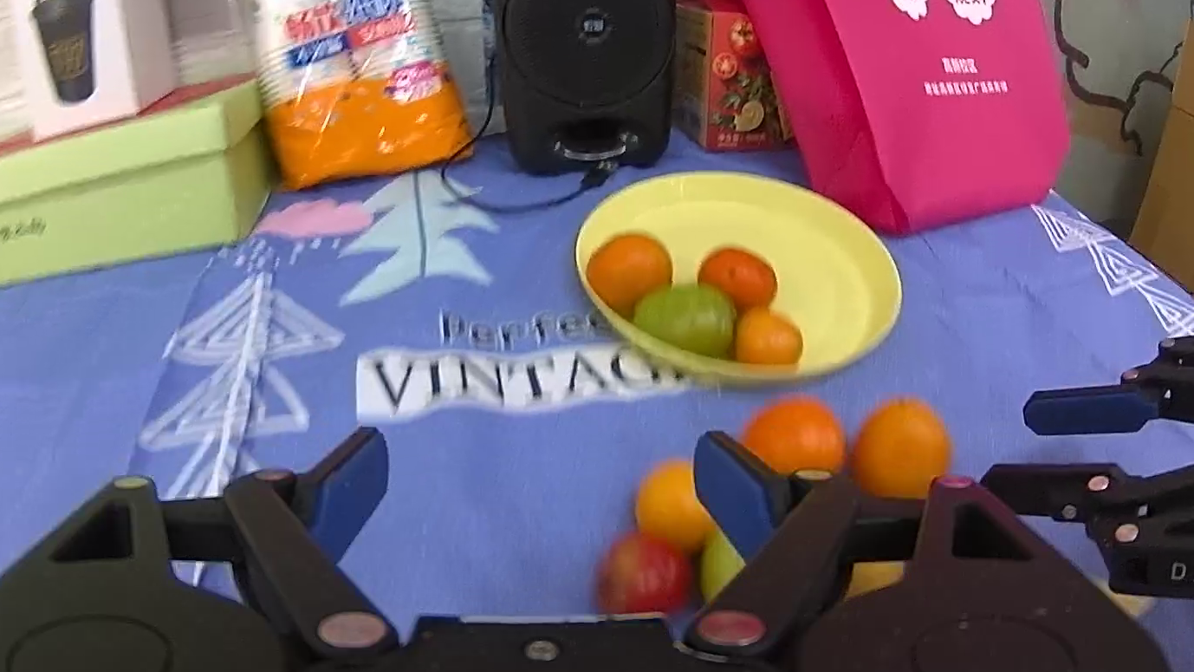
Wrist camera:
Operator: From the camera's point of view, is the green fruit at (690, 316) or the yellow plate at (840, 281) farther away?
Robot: The yellow plate.
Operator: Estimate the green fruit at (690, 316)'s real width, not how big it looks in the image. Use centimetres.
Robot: Approx. 3.0 cm.
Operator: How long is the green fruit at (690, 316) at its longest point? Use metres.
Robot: Approx. 0.046 m.
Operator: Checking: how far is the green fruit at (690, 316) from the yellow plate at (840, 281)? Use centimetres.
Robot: Approx. 12.5 cm.
